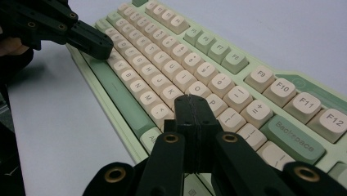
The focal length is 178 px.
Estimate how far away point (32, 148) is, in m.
0.183
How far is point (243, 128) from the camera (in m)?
0.131
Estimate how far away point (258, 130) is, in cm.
12.8
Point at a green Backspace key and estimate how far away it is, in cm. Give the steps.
Position in the image: (295, 139)
Endpoints: (285, 151), (300, 129)
Apparent size = sqrt((300 - 285)^2 + (151 - 129)^2) = 27 px
Actual size: about 1.8 cm
Distance from the camera = focal length * actual size / apparent size = 178 * 1.8 / 27 = 11.9 cm
